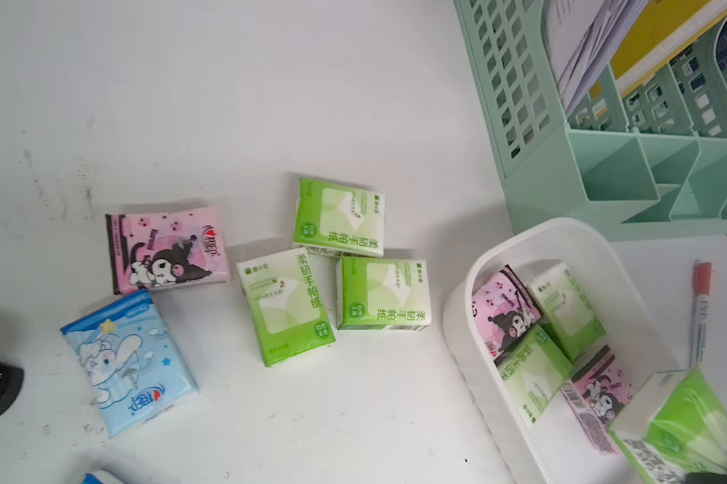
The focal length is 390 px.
Q: With the pink pack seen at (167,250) as the goal, is the required motion of the mint green file organizer seen at (675,159) to the left or to the right in the image?
A: left
Q: From where the camera sits, is the mint green file organizer seen at (675,159) farther or closer than the pink pack?
A: farther
Q: is the box seen at (381,286) too wide for a gripper opening of 10 centimetres? True or false?
A: false
Q: Looking at this image, is the pink pack placed to the right or the left of the box seen at (381,286)?
A: left
Q: For moving the mint green file organizer seen at (675,159) to the box seen at (381,286), state the direction in the image: up or down.
A: down
